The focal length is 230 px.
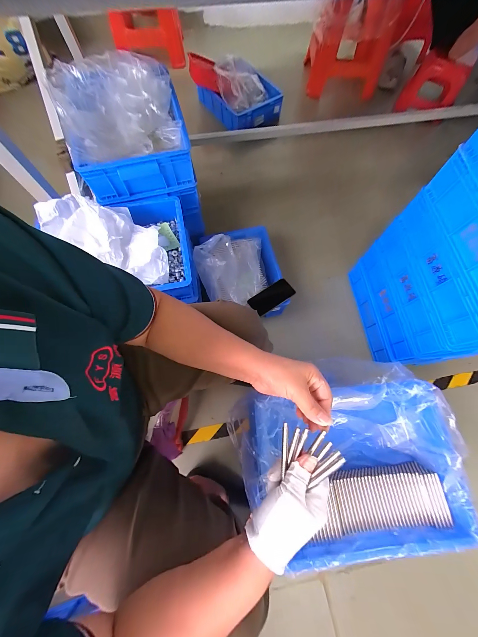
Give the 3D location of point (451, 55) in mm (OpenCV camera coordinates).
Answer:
(1068, -1324, 1158)

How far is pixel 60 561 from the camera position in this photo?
22.1 centimetres

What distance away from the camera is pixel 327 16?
1223 mm

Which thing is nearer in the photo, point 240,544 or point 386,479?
point 240,544

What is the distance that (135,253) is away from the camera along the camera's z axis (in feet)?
2.004

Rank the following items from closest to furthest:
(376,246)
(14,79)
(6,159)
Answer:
(6,159), (376,246), (14,79)

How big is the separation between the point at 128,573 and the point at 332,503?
1.273 ft

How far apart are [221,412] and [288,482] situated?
539 mm

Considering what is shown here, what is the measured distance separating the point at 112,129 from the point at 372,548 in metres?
1.109

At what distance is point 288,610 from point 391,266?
102.7cm

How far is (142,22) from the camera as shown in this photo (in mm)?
1033

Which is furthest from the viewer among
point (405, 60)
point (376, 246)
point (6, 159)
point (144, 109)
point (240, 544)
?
point (405, 60)

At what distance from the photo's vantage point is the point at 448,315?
0.557m

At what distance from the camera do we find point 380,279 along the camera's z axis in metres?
0.785

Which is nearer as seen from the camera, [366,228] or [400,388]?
[400,388]

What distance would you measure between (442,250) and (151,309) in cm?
68.6

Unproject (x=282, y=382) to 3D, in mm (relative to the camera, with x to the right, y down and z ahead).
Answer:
(56, 83, 299)

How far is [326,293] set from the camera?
3.177ft

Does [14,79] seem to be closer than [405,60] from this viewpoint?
Yes

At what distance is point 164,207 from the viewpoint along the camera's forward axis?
691 millimetres

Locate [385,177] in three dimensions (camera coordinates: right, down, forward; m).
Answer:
(0.814, -0.786, 1.281)

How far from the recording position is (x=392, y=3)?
3.404 ft

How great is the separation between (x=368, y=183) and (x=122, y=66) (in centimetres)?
125.7
